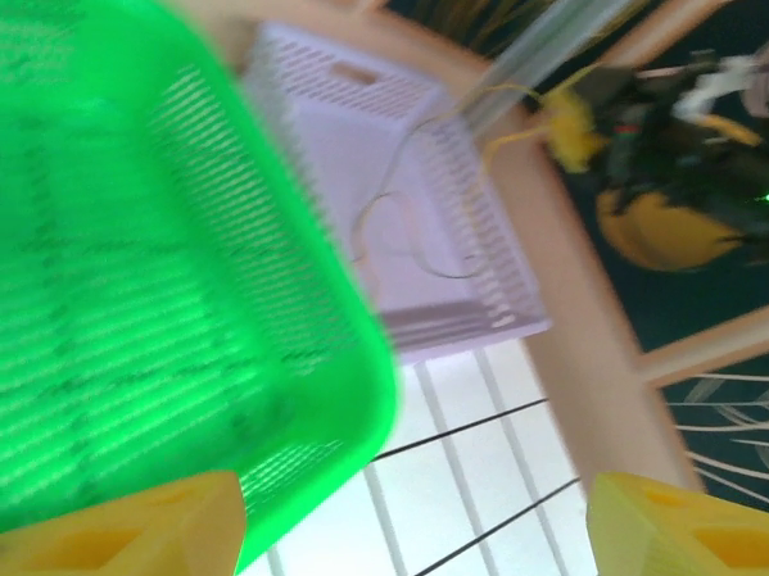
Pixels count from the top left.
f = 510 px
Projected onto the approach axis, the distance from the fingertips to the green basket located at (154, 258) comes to 11.2 inches.
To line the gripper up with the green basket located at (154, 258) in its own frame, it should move 7.6 inches left and 2.4 inches down.
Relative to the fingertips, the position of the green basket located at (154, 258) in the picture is higher.
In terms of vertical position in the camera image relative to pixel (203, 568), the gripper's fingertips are further up.
